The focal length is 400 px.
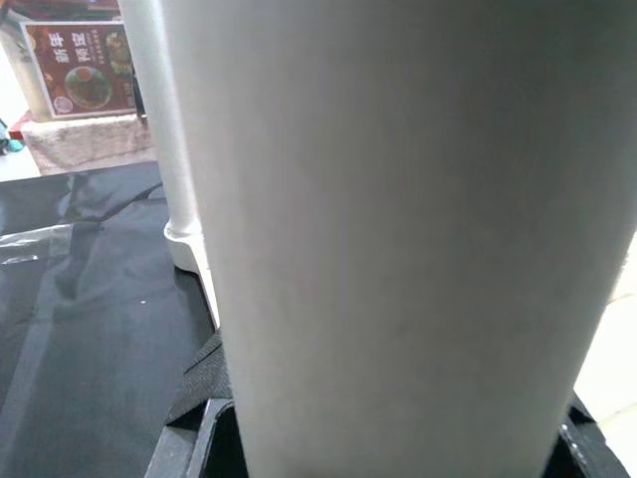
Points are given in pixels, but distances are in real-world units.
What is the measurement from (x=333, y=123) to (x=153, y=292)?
36.2 cm

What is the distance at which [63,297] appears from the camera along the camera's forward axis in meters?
0.365

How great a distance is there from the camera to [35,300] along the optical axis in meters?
0.363

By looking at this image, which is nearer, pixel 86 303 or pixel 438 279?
pixel 438 279

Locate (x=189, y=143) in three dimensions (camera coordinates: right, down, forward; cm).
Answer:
(-1.6, -1.2, 5.2)

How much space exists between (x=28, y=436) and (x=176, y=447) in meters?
0.263

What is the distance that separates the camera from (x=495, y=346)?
4.9cm

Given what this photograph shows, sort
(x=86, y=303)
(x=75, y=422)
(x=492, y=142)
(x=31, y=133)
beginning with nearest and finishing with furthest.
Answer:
(x=492, y=142), (x=75, y=422), (x=86, y=303), (x=31, y=133)

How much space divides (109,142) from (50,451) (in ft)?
2.693

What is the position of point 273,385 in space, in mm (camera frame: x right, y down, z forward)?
(-6, 22, 57)

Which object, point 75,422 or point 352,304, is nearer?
point 352,304

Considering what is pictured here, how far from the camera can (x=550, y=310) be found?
48 mm

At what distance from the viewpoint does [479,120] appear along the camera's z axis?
0.039 metres

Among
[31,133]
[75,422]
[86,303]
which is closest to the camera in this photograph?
[75,422]

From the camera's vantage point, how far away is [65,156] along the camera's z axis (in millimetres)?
902

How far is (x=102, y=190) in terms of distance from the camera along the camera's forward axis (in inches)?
22.12

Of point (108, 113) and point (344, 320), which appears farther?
point (108, 113)

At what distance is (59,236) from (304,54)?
508 millimetres

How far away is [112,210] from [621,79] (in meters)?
0.546

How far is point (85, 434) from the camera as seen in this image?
251 mm

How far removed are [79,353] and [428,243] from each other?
1.117ft

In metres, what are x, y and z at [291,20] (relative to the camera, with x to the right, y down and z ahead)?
(-0.002, -0.021, 0.039)

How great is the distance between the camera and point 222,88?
44mm
